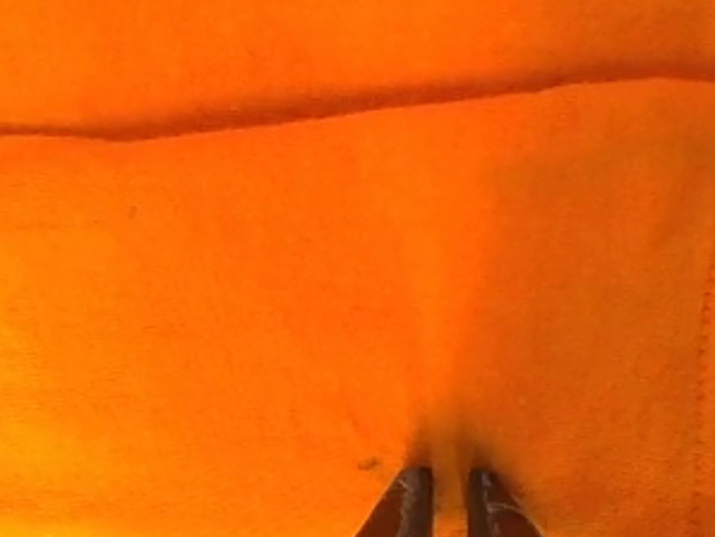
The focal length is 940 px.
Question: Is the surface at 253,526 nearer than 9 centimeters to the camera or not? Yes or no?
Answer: No.

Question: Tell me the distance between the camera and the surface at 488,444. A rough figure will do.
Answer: 14 centimeters.

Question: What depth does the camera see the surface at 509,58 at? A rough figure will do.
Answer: 12 centimeters.

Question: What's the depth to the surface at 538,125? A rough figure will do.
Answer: 13 centimeters.

